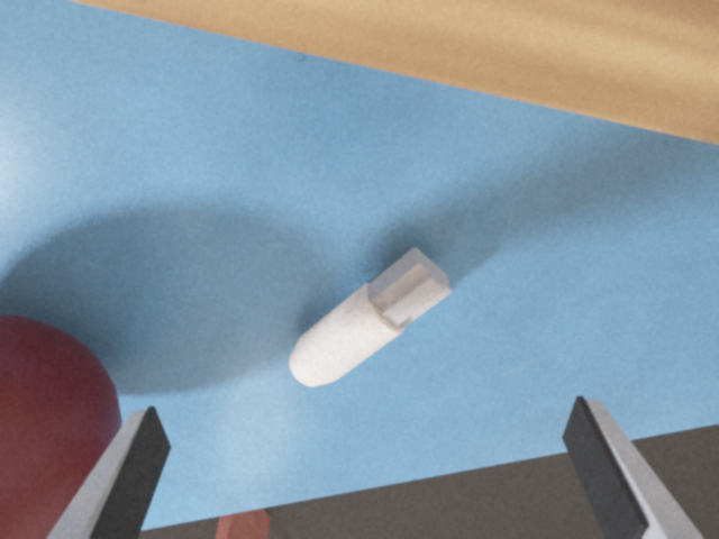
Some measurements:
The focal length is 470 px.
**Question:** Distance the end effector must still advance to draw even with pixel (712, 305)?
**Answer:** 0.038 m

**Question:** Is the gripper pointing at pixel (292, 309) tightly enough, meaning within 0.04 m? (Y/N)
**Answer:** Y

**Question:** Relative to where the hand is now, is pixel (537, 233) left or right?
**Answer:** right

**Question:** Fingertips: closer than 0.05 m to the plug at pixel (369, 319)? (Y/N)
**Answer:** Y

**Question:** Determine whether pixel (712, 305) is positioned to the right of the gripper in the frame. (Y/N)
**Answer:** Y

